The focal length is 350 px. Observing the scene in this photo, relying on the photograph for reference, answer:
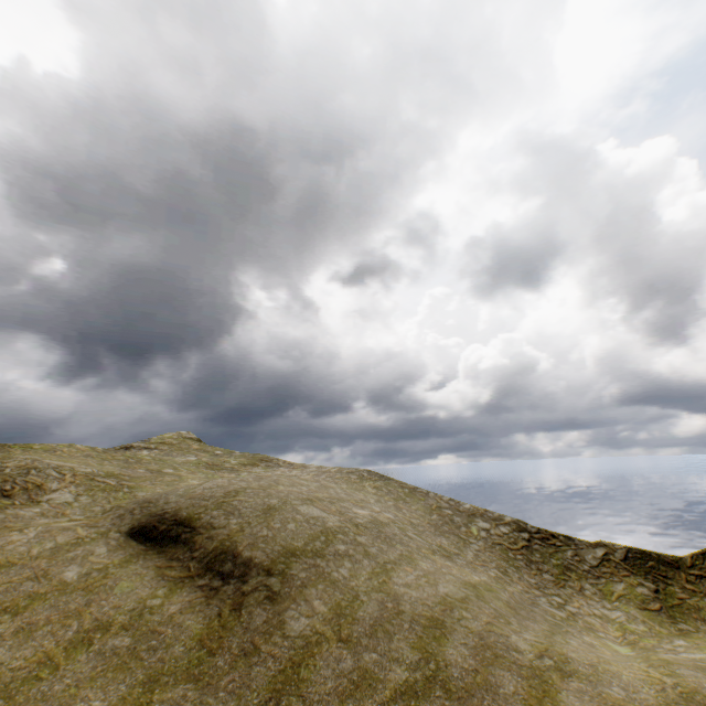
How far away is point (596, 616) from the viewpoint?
832 inches

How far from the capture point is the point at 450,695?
30.3 feet

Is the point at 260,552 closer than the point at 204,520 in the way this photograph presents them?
Yes

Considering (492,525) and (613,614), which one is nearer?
(613,614)

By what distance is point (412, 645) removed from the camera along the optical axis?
10.8m

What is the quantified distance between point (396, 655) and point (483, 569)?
1478 cm

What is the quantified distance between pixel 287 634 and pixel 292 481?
14.7 meters

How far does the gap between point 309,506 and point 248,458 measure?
26298 millimetres

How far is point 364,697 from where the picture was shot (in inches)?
363

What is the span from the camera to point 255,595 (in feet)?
41.5

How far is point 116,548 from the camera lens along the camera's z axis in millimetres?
15641

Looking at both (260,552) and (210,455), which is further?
(210,455)

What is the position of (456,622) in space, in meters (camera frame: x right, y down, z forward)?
(3.56, 9.31, 12.18)

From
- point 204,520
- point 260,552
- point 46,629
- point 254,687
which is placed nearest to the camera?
point 254,687

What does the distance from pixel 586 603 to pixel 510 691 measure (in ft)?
58.3

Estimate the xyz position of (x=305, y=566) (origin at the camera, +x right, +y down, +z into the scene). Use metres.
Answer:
(-1.94, 8.62, 14.25)

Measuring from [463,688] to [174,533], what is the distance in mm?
13281

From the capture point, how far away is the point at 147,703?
9.02 meters

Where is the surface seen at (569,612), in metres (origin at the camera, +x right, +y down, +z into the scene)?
(12.77, 15.31, 20.80)

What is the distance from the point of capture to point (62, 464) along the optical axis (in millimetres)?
23578

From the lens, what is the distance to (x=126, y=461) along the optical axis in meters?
31.1

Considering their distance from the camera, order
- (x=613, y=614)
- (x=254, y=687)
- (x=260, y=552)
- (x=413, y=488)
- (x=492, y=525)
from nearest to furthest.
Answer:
(x=254, y=687) → (x=260, y=552) → (x=613, y=614) → (x=492, y=525) → (x=413, y=488)

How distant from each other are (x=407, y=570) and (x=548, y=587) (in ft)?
47.5
